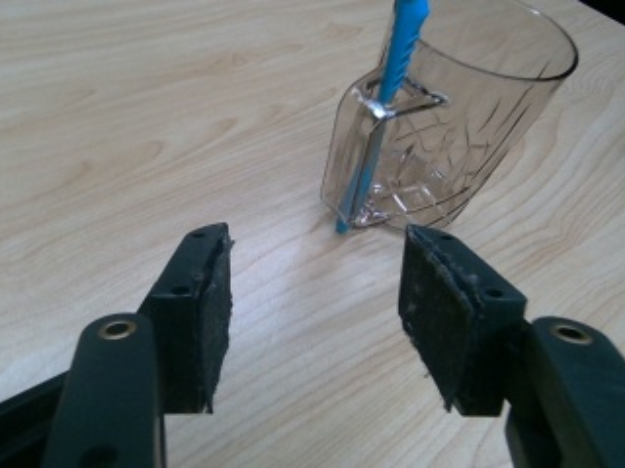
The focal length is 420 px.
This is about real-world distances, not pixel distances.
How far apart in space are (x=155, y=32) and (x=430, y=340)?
1.032ft

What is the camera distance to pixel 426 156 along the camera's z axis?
191 millimetres

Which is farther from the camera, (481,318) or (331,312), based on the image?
(331,312)

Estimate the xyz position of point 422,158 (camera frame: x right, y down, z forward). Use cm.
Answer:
(4.8, -3.3, 19.1)

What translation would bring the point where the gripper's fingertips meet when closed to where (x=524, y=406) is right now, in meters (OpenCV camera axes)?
(0.034, 0.022, -0.041)

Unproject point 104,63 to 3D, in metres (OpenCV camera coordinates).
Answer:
(-0.142, -0.117, 0.275)

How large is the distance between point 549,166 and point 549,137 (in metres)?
0.03

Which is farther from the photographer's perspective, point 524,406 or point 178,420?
point 178,420

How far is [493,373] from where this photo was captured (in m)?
0.08

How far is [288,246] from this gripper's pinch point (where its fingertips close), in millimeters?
105

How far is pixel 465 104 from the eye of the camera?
168 millimetres

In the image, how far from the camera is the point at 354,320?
200 mm

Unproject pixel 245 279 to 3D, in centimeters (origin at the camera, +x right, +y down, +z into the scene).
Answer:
(-3.2, 2.2, 20.0)

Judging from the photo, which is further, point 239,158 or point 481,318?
point 239,158

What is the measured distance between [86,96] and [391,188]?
0.644 ft

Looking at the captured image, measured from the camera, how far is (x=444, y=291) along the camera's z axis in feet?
0.28

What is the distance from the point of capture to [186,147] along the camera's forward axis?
0.801ft

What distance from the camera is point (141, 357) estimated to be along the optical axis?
6.1 cm

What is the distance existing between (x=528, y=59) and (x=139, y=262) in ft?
0.68

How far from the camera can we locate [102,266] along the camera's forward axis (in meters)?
0.19

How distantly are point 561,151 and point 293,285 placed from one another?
0.23 meters

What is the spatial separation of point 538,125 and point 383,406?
255 millimetres

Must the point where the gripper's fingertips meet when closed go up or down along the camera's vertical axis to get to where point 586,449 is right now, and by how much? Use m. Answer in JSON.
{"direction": "down", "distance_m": 0.019}

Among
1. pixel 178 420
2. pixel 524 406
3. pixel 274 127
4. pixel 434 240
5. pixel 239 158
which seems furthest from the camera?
pixel 274 127

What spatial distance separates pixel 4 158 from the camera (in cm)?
21.2

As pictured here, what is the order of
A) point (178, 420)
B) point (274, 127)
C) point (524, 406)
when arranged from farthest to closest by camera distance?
point (274, 127) > point (178, 420) > point (524, 406)

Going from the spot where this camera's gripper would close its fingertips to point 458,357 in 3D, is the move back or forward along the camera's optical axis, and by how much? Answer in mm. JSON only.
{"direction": "back", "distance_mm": 34}
